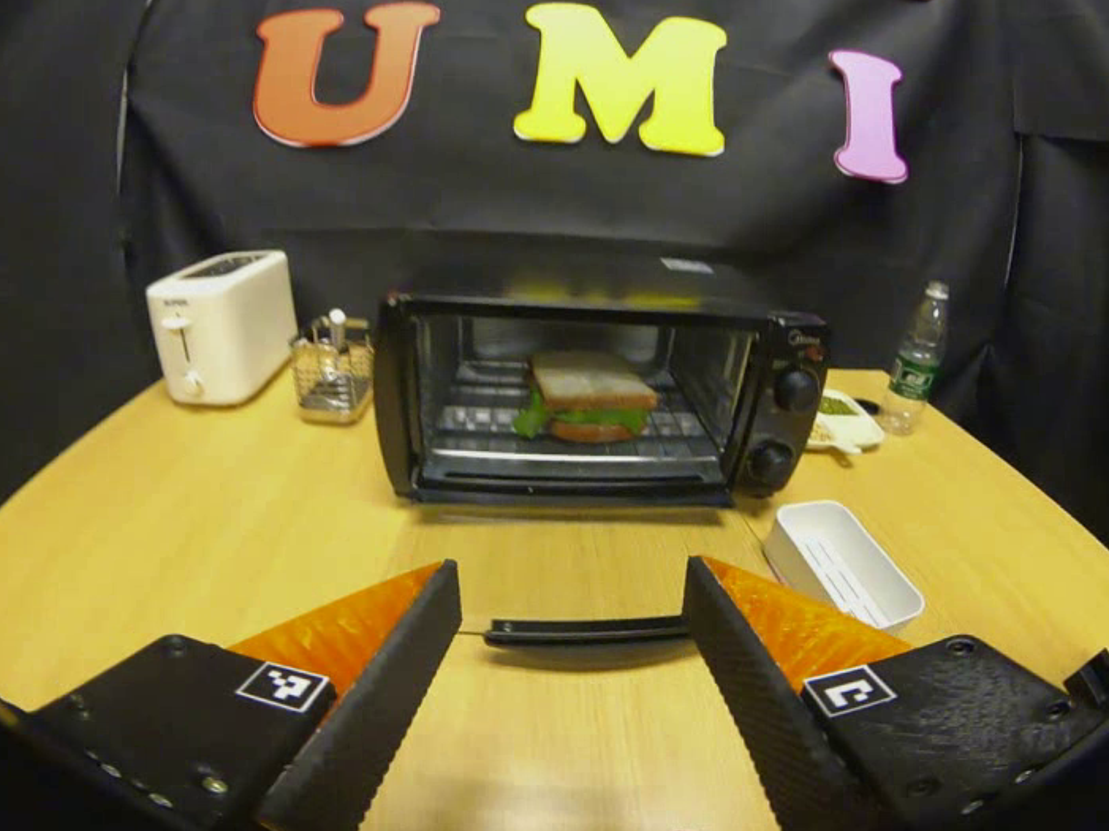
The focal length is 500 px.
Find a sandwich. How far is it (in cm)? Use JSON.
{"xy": [594, 402], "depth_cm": 40.1}
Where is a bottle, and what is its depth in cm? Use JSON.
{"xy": [916, 363], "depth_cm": 48.9}
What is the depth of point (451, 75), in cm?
62.0
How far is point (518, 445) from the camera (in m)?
0.398
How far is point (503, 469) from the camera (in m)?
0.374
